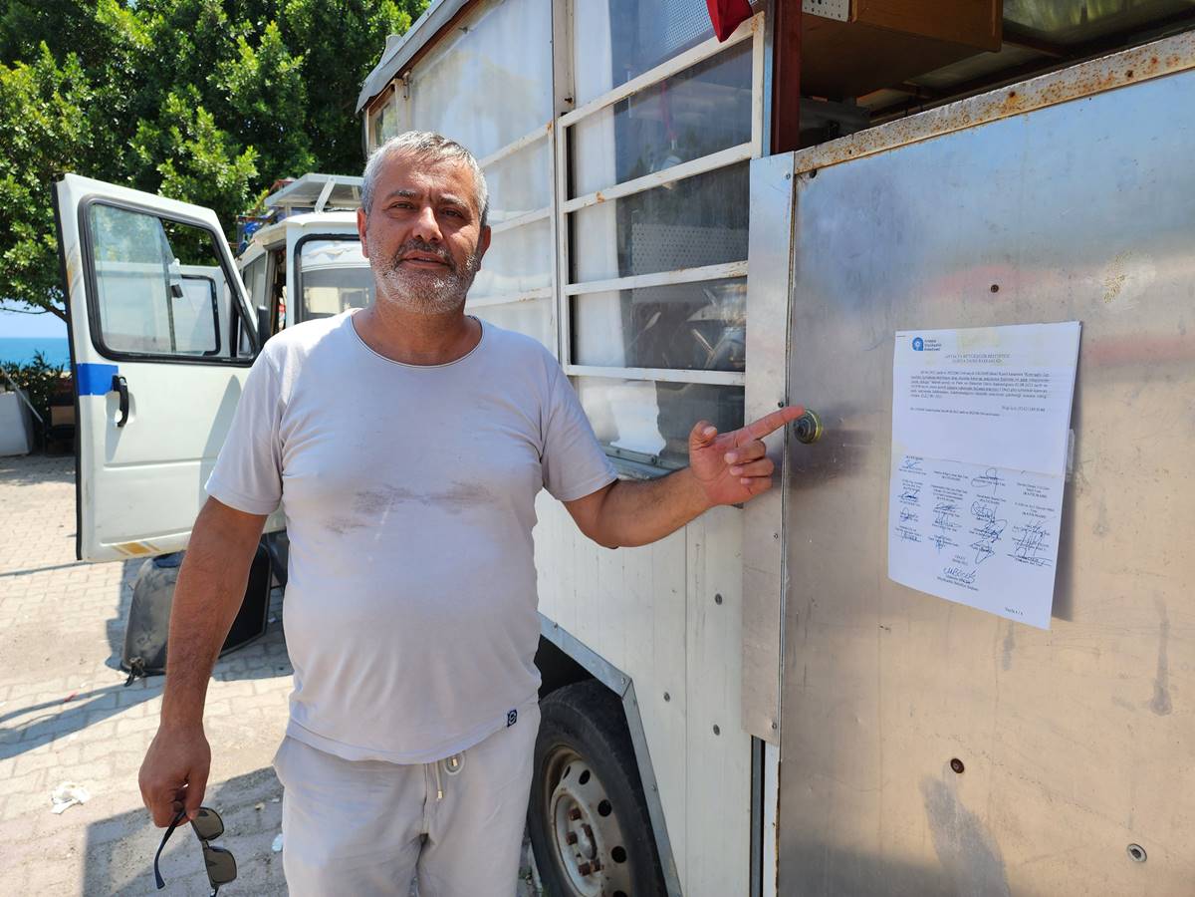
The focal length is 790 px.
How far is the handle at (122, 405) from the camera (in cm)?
283.0
